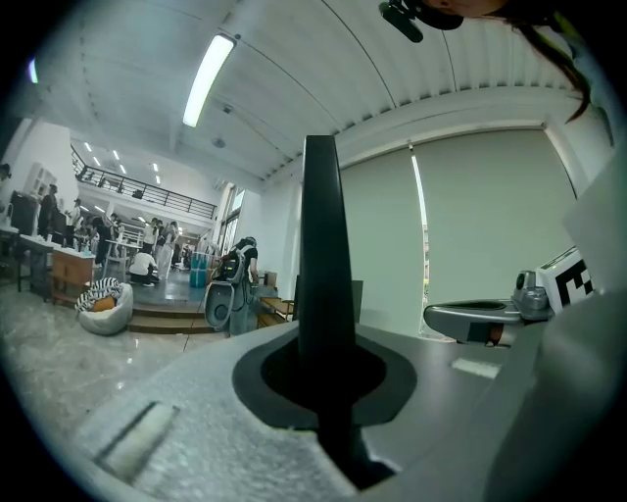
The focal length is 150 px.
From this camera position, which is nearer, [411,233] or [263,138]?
[411,233]

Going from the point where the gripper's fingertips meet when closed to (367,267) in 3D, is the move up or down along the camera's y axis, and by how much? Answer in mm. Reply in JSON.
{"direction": "down", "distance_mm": 158}

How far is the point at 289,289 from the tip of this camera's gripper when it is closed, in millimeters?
2121

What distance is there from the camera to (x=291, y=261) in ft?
7.379

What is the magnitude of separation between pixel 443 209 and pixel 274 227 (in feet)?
7.618

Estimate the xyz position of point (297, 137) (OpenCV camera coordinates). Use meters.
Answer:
(-0.268, -1.594, 1.861)

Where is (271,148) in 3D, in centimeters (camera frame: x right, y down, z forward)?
(-71.1, -160.2, 209.3)

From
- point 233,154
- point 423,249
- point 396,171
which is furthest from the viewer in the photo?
point 233,154

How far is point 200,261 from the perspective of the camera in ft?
10.617

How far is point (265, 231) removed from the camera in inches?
105.42

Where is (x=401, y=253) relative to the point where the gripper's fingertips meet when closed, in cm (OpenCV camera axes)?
(81.2, 0.6, 119.9)

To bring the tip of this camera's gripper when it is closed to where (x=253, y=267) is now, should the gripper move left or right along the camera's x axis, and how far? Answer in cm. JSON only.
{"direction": "left", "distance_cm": 75.8}

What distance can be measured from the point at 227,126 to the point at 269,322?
8.843ft

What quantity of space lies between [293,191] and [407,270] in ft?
6.597

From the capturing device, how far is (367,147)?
5.222 ft

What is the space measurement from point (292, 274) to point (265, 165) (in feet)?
6.823

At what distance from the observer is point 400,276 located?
1.276 metres

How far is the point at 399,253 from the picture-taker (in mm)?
1322

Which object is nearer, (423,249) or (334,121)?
(423,249)

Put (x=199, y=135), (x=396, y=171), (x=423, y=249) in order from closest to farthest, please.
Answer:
1. (x=423, y=249)
2. (x=396, y=171)
3. (x=199, y=135)

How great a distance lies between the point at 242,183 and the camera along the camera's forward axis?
275.6 cm

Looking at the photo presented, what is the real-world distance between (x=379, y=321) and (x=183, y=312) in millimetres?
2658

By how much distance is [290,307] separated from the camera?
1.397 metres

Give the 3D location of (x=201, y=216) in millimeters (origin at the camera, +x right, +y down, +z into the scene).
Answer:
(-4752, -1293, 5203)

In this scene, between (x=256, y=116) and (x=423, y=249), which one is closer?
(x=423, y=249)

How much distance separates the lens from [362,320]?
1.418m

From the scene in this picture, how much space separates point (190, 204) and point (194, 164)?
13.591 feet
